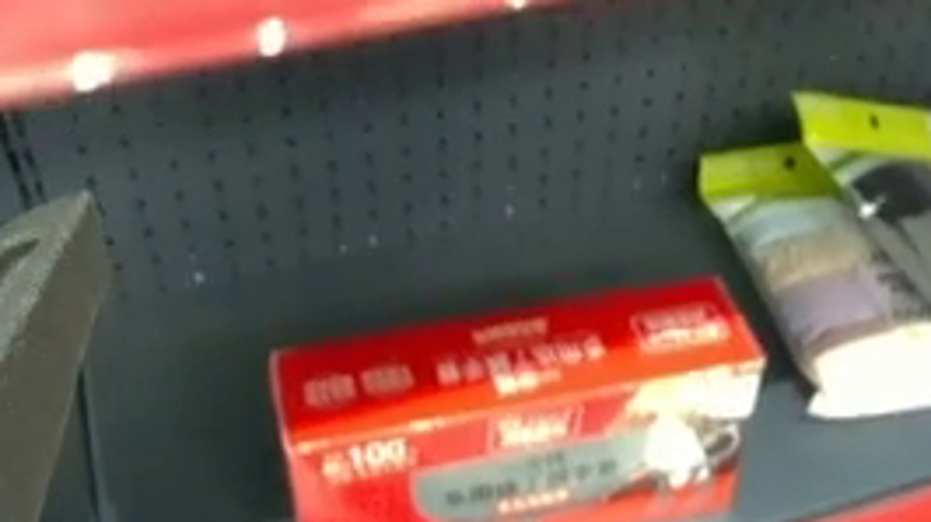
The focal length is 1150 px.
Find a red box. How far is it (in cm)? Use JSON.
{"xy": [512, 446], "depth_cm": 55.9}
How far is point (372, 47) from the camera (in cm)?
70.7
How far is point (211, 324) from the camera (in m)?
0.767
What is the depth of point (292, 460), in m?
0.529
